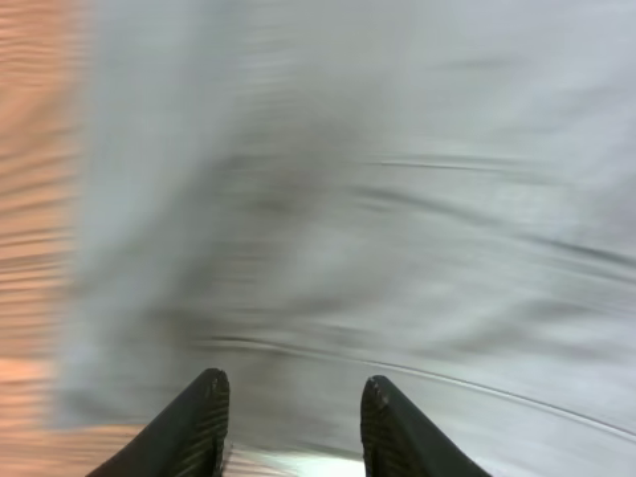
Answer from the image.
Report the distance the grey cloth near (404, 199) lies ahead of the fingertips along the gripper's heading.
about 0.11 meters
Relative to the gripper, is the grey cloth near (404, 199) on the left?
no
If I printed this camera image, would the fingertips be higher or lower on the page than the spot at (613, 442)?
higher
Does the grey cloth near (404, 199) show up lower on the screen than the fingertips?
no
